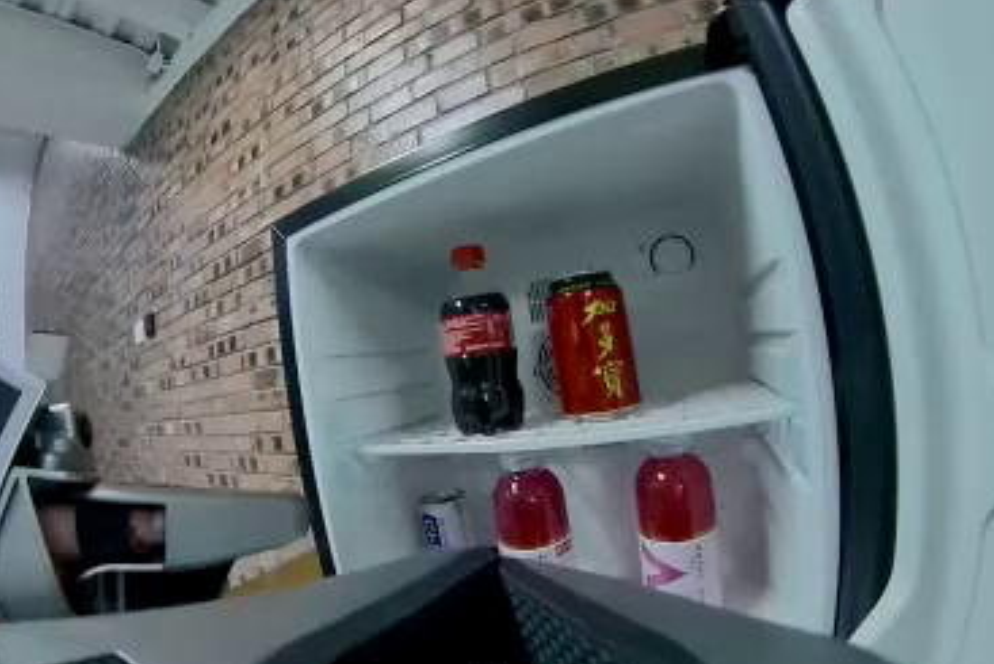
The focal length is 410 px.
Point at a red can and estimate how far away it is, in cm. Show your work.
Pixel: (591, 321)
Edge pixels: (554, 350), (629, 338)
Size in the image = √((629 − 554)² + (350 − 338)²) = 76 px
Real size ≈ 6.1 cm
Depth = focal length × real size ÷ size in the image = 410 × 6.1 ÷ 76 = 32.9 cm
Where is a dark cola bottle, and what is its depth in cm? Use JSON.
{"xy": [488, 402], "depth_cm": 32.7}
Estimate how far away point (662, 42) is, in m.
0.566
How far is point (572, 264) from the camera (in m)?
0.446
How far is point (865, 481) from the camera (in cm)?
13.6
